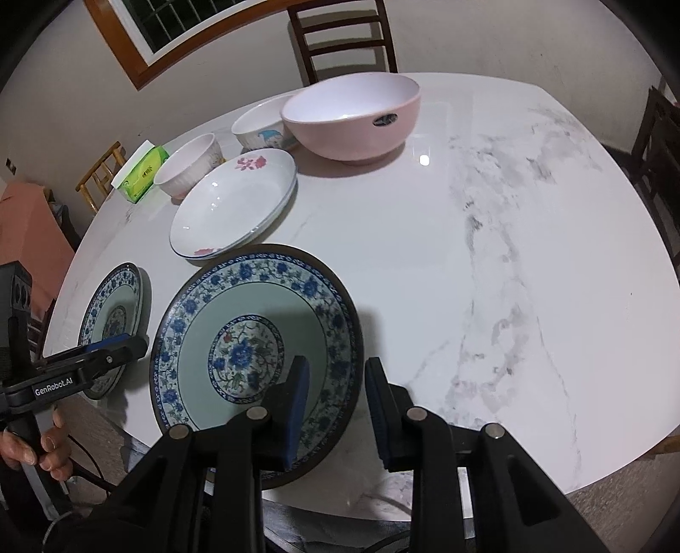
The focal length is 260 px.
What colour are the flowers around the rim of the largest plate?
Blue
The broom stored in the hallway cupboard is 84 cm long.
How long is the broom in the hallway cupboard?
84 cm
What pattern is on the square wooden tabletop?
The tabletop isn't wooden or square; it is rounded and white with grey marble-like veining.
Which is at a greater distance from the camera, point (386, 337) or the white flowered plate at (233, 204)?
white flowered plate at (233, 204)
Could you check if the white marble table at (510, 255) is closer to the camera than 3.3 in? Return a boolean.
False
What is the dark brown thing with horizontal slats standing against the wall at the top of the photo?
It is a chair with a slatted back.
